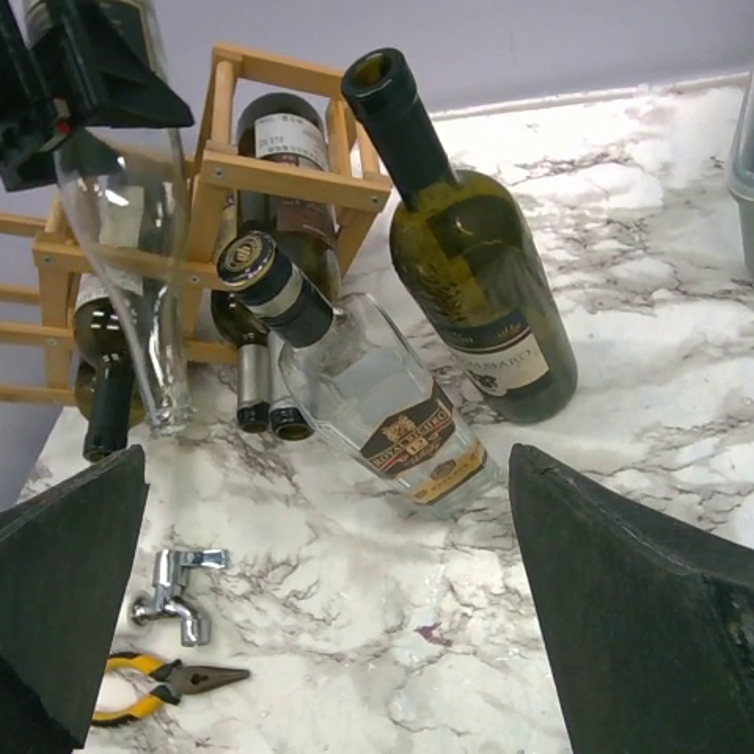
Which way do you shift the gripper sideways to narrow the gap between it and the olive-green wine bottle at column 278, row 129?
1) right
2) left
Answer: 2)
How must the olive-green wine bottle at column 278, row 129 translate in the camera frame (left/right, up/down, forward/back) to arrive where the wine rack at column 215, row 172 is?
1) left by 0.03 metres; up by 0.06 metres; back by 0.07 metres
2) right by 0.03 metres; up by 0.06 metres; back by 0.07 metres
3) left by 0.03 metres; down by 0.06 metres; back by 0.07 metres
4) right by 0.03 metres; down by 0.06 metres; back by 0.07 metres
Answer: 3)
